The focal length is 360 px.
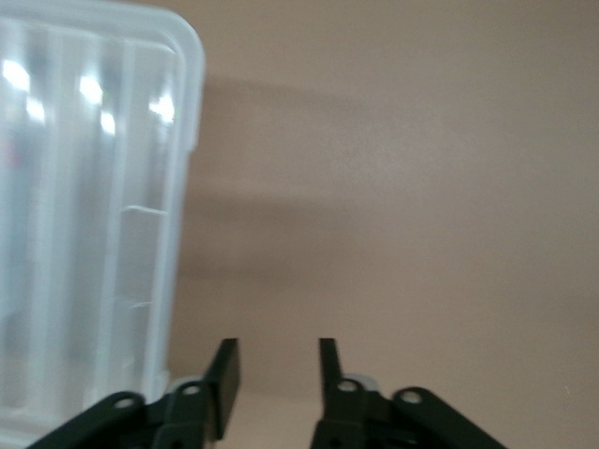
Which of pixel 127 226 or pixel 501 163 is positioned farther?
pixel 501 163

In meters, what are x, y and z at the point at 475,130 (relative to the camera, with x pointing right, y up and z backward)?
(0.210, 0.116, -0.435)

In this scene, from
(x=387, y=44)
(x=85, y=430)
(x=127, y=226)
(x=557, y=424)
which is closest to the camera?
(x=85, y=430)

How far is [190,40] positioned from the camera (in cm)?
29.1

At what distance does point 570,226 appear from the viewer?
445 mm

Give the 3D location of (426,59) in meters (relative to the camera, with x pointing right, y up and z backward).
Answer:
(0.148, 0.198, -0.427)

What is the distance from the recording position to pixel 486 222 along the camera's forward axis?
0.450 metres

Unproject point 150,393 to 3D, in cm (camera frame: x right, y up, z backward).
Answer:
(-14.2, -15.7, -33.6)

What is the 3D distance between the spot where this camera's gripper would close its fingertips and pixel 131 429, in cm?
7.1

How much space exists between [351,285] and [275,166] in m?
0.182

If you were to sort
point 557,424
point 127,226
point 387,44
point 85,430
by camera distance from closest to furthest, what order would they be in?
point 85,430, point 127,226, point 387,44, point 557,424

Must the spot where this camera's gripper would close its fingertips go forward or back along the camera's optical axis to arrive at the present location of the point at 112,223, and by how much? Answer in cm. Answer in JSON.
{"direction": "forward", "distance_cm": 18.9}

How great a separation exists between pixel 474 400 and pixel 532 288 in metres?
0.169

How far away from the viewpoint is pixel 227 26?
1.421 ft

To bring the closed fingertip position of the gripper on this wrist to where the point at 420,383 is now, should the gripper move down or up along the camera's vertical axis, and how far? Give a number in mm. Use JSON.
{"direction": "down", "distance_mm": 152}

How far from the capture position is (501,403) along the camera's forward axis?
481mm

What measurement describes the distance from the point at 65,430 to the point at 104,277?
296 mm

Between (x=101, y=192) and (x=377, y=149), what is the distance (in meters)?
0.310

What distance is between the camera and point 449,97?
1.416 ft

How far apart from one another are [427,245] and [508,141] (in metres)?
0.158

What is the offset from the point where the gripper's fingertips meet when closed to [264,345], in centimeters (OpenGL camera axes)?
(-4.0, -10.2, -32.4)

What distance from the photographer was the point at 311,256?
0.471m

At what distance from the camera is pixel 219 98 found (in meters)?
0.450

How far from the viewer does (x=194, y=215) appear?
474 mm

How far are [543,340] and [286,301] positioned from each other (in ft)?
1.109

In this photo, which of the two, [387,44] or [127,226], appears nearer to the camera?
[127,226]

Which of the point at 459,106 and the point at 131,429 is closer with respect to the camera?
the point at 131,429
